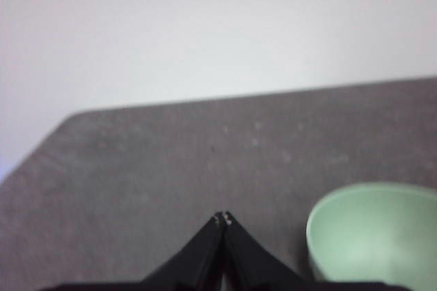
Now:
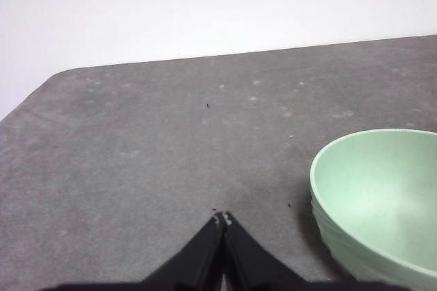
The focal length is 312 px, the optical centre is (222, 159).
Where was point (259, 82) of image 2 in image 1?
[261, 125]
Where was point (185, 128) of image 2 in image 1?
[192, 173]
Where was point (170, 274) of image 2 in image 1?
on the gripper
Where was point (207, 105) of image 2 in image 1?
[212, 149]
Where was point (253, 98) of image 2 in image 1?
[255, 142]
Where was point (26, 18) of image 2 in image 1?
[45, 66]
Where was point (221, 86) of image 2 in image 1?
[225, 129]
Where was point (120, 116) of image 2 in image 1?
[131, 160]
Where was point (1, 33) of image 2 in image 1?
[20, 79]
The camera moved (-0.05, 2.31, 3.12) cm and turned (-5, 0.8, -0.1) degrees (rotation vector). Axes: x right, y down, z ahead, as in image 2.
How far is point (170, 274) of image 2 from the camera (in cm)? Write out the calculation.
Match in image 1: it moves with the camera, so can't triangulate
Depth by eye: about 8.2 cm
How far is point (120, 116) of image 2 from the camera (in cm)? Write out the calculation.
Match in image 1: (131, 160)
Lens distortion: small
Without the rotation = (131, 160) rotated by (5, -0.8, 0.1) degrees = (126, 132)
Parallax in y = 132 - 116 = 16 px
Pixels from centre = 132 - 159 = -27 px
Depth = (focal length * move down - pixels from centre * move ahead) / parallax = (312 * 2.31 - (-27) * 3.12) / 16 = (720.72 - (-84.24)) / 16 = 804.96 / 16 = 50.3 cm
